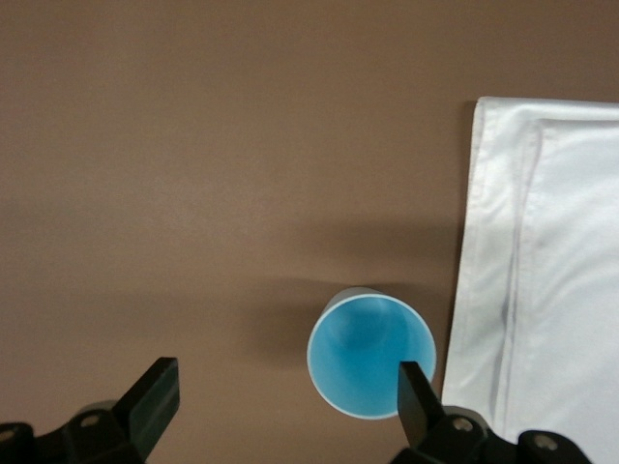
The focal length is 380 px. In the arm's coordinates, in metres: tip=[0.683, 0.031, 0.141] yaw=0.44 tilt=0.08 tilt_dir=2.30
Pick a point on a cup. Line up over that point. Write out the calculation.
Cup: pixel (367, 353)
Spot straight below the gripper: (304, 310)
Gap right in the picture ~ 0.050 m
Gap up in the picture ~ -0.035 m
Picture right, in the arm's axes = (cos(yaw), sin(yaw)) = (cos(0.44), sin(0.44)) = (0.905, 0.426)
Picture up, in the arm's axes = (-sin(yaw), cos(yaw)) = (-0.426, 0.905)
Move = gap right * picture right + gap up * picture up = 0.050 * (0.905, 0.426) + (-0.035) * (-0.426, 0.905) = (0.060, -0.010) m
Target = tip + move = (0.683, 0.031) + (0.060, -0.010) = (0.743, 0.021) m
Length of the move = sqrt(0.060**2 + (-0.010)**2) = 0.061 m
Already lined up (within 0.02 m)? 0.061 >= 0.02, so no
